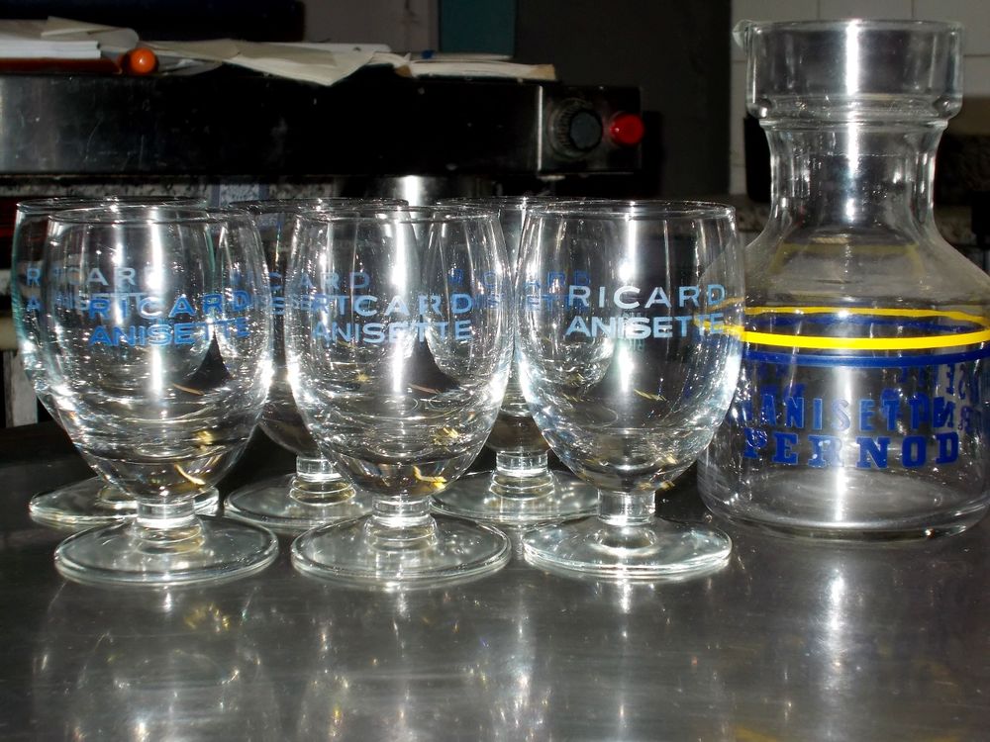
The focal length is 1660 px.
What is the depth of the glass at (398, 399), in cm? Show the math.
Opposite edges: (398, 206), (398, 590)
True span ≈ 12.5 cm
Span in the image = 590 - 206 = 384 px
Depth = focal length · true span / span in the image = 1660 · 12.5 / 384 = 54.0 cm
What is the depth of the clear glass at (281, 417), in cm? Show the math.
Opposite edges: (318, 197), (308, 528)
True span ≈ 12.1 cm
Span in the image = √((318 - 308)² + (528 - 197)²) = 331 px
Depth = focal length · true span / span in the image = 1660 · 12.1 / 331 = 60.7 cm
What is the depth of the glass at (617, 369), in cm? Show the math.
Opposite edges: (628, 201), (628, 581)
True span ≈ 12.5 cm
Span in the image = 581 - 201 = 380 px
Depth = focal length · true span / span in the image = 1660 · 12.5 / 380 = 54.6 cm
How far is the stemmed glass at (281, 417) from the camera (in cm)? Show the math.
Opposite edges: (317, 199), (307, 529)
True span ≈ 12.1 cm
Span in the image = √((317 - 307)² + (529 - 199)²) = 330 px
Depth = focal length · true span / span in the image = 1660 · 12.1 / 330 = 60.9 cm
